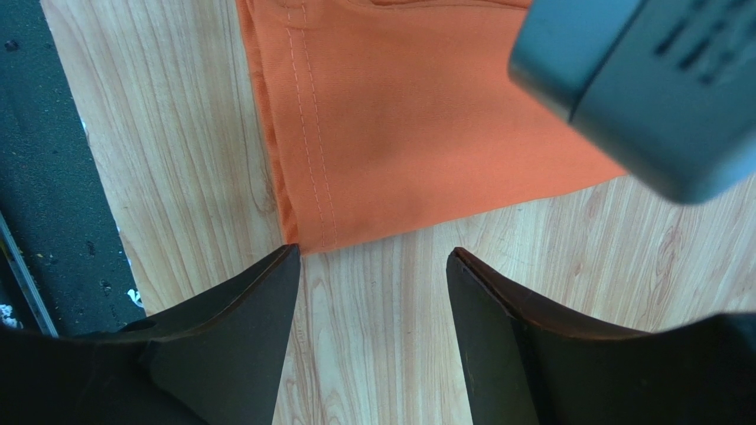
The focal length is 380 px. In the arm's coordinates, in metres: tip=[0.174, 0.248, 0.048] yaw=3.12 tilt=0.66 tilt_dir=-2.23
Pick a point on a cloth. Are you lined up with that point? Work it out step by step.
Cloth: pixel (413, 145)
Where the gripper would land if lowered straight down: (349, 232)
Offset right in the picture ≈ 0.030 m
Offset up in the picture ≈ 0.038 m
Picture right, in the arm's axes = (cos(yaw), sin(yaw)) = (cos(3.12), sin(3.12)) = (-1.000, 0.022)
Picture up, in the arm's axes = (-sin(yaw), cos(yaw)) = (-0.022, -1.000)
Move = offset right × picture right + offset up × picture up = 0.030 × (-1.000, 0.022) + 0.038 × (-0.022, -1.000) = (-0.031, -0.037) m
New position = tip + move = (0.174, 0.248) + (-0.031, -0.037) = (0.143, 0.211) m
Distance to move = √((-0.031)² + (-0.037)²) = 0.048 m
Lined up (within 0.02 m)? 0.048 ≥ 0.02, so no
